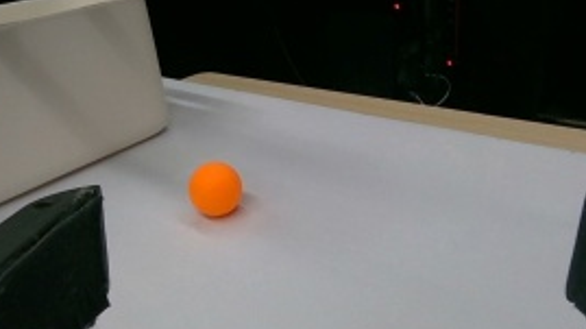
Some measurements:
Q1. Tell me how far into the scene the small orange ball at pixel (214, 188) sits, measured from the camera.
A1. 338 mm.

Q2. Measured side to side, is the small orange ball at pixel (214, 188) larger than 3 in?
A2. no

